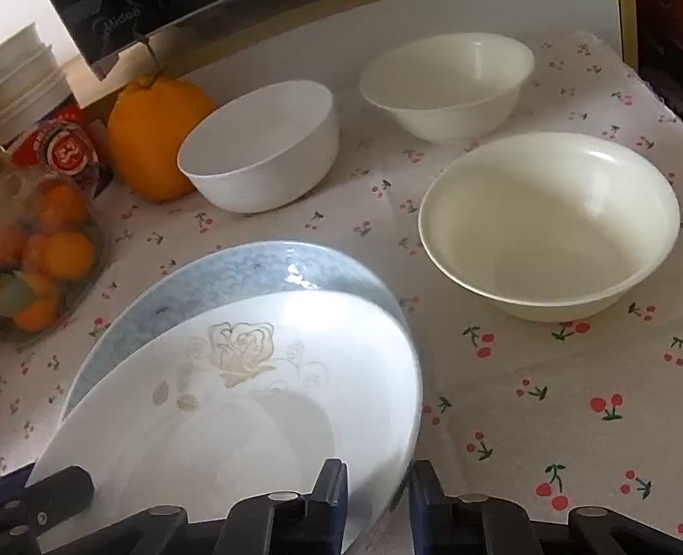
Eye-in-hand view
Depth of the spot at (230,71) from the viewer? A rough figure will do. I'd say 43 centimetres.
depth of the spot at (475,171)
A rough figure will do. It's roughly 26 centimetres from the lens.
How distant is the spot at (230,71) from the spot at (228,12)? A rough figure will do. About 7 centimetres.
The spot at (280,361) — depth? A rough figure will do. Somewhere near 20 centimetres.
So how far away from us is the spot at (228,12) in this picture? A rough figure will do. Roughly 44 centimetres.
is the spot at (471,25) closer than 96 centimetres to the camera Yes.
